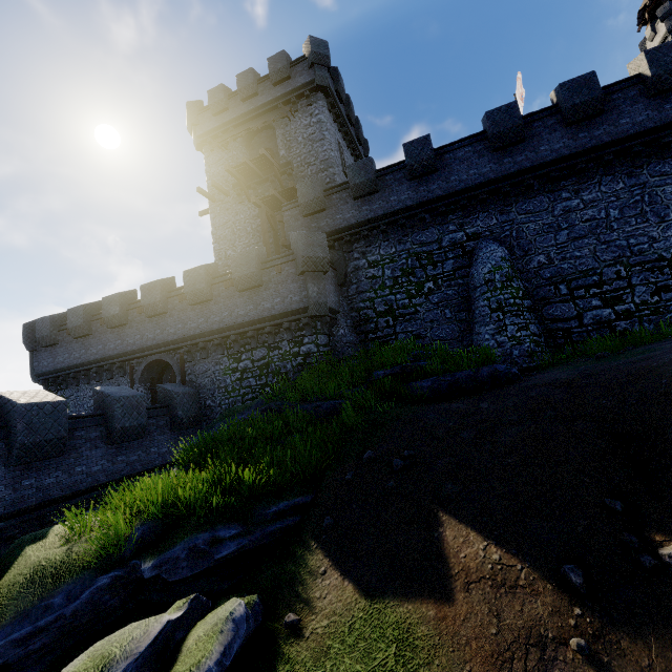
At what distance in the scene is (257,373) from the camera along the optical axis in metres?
16.5

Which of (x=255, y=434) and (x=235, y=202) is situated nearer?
(x=255, y=434)

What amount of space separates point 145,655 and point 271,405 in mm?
8389

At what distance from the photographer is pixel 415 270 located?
17031 millimetres

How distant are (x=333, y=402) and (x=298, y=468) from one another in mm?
3396

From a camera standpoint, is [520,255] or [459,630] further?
[520,255]

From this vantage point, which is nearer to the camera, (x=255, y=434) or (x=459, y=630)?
(x=459, y=630)

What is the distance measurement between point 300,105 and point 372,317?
1593cm

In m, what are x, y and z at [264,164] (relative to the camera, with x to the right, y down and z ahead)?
(-4.67, -11.14, 21.81)

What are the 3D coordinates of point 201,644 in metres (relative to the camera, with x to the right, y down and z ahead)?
(-1.57, 3.59, 3.91)

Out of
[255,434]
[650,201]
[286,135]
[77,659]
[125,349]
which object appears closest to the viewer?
[77,659]

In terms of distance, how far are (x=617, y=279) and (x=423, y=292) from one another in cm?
789

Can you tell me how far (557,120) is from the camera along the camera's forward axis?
15.0 m

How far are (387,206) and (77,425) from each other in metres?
16.3

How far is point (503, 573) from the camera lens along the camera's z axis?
15.8 feet

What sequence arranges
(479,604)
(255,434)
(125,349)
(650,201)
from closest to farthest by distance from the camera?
(479,604)
(255,434)
(650,201)
(125,349)

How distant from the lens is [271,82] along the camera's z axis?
22672 mm

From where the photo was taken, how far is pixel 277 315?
15812 millimetres

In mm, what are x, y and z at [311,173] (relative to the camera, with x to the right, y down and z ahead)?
(-1600, -10516, 21781)

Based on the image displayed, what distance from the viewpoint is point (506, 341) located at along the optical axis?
540 inches

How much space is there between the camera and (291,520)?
274 inches

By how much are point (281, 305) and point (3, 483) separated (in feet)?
36.0

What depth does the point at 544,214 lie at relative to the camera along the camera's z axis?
15.2m
